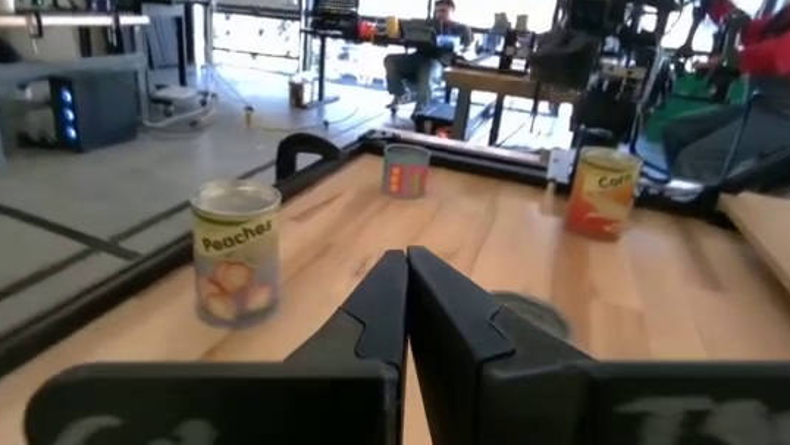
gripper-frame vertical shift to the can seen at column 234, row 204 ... Down by 8.2 cm.
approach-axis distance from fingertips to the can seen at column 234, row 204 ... 23.8 cm.
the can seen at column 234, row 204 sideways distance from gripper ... Left by 10.6 cm.
